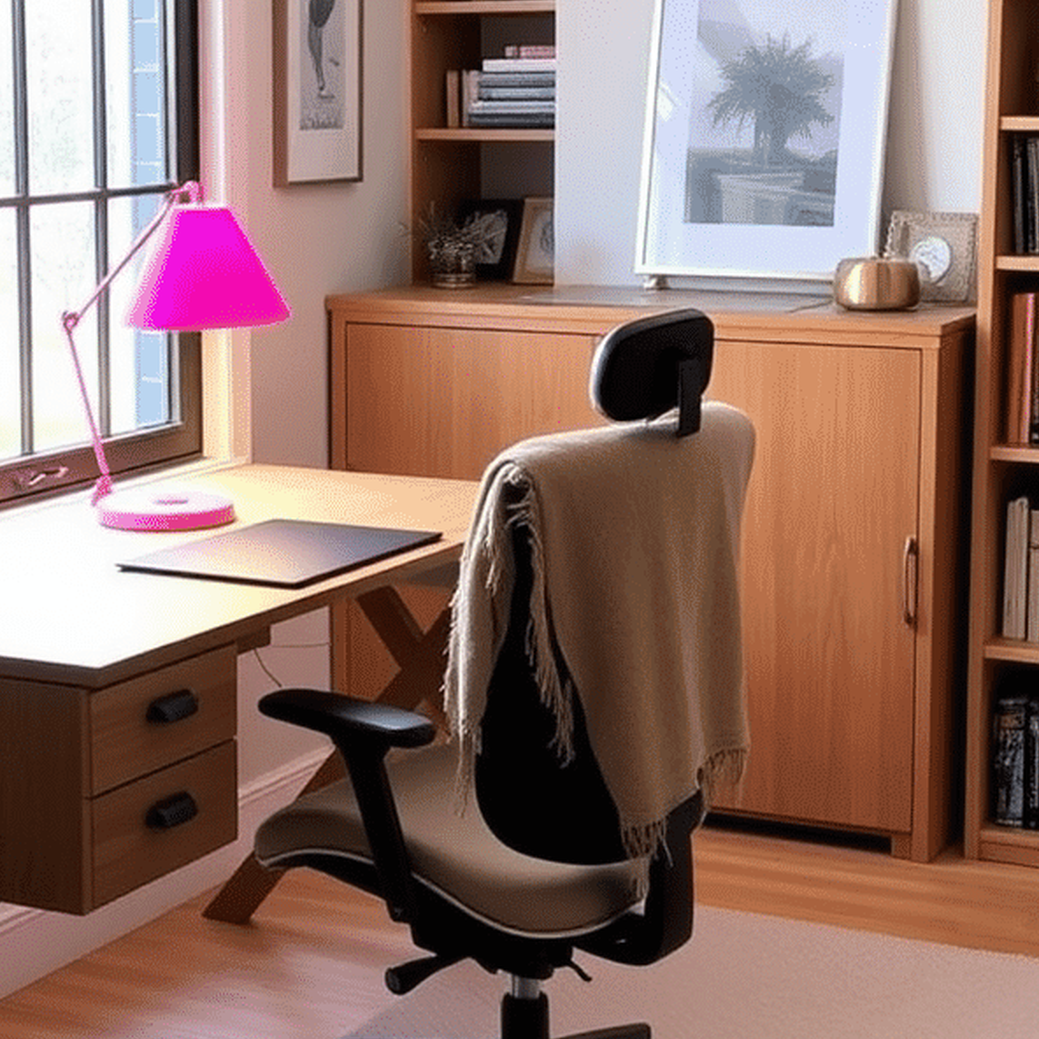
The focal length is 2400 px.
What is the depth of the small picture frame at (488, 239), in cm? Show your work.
Edge pixels: (491, 197), (491, 280)
Physical size ≈ 17.0 cm
Size in the image = 280 − 197 = 83 px
Distance = focal length × physical size ÷ size in the image = 2400 × 17.0 ÷ 83 = 491.6 cm
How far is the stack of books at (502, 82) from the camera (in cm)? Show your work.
Edge pixels: (459, 88), (556, 88)
Physical size ≈ 19.5 cm
Size in the image = 556 − 459 = 97 px
Distance = focal length × physical size ÷ size in the image = 2400 × 19.5 ÷ 97 = 482.5 cm
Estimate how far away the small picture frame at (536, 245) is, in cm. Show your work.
Edge pixels: (535, 197), (533, 282)
Physical size ≈ 17.4 cm
Size in the image = √((535 − 533)² + (282 − 197)²) = 85 px
Distance = focal length × physical size ÷ size in the image = 2400 × 17.4 ÷ 85 = 491.3 cm
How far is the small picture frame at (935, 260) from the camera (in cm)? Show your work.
Edge pixels: (885, 250), (976, 250)
Physical size ≈ 16.7 cm
Size in the image = 976 − 885 = 91 px
Distance = focal length × physical size ÷ size in the image = 2400 × 16.7 ÷ 91 = 440.4 cm
